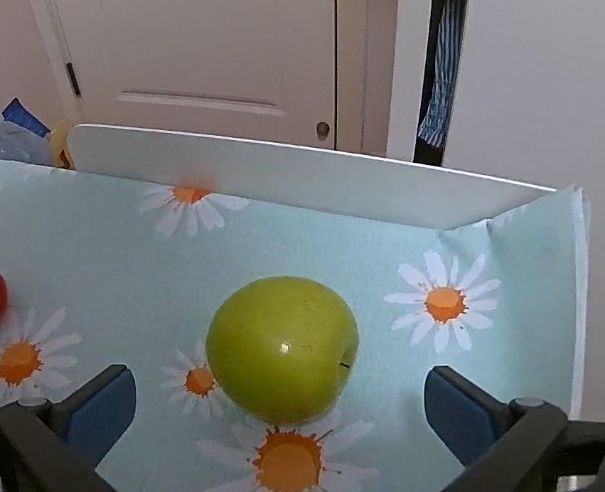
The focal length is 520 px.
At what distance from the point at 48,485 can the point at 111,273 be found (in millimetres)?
206

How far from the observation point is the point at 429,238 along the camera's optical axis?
0.874 ft

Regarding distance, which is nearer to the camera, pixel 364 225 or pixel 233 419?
pixel 233 419

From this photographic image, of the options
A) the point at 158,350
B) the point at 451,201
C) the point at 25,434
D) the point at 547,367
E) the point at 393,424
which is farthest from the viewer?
the point at 451,201

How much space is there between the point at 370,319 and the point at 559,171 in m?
0.171

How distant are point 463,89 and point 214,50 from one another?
3.516 feet

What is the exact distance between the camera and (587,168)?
11.81 inches

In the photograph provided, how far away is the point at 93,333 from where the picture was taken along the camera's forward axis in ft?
0.767

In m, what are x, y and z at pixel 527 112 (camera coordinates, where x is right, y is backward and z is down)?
(0.133, -0.286, -0.078)

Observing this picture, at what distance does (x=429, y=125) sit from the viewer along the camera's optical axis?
1.052ft

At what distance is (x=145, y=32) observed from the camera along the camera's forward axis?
48.61 inches

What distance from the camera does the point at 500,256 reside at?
23.6cm

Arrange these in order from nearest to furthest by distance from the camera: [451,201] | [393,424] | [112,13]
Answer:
[393,424] → [451,201] → [112,13]

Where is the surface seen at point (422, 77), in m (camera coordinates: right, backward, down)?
(0.071, -0.293, -0.098)

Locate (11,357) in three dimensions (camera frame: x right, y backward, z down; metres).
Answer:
(-0.140, -0.224, 0.054)

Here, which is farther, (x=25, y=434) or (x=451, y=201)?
(x=451, y=201)

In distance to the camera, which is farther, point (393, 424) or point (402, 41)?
point (402, 41)

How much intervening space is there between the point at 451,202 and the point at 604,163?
12.6 cm

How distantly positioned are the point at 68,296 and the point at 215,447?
4.39 inches

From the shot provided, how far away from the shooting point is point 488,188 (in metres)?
0.244

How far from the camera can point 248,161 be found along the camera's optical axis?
10.67 inches

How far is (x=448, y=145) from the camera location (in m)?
0.323

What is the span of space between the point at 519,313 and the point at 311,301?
9.2 cm
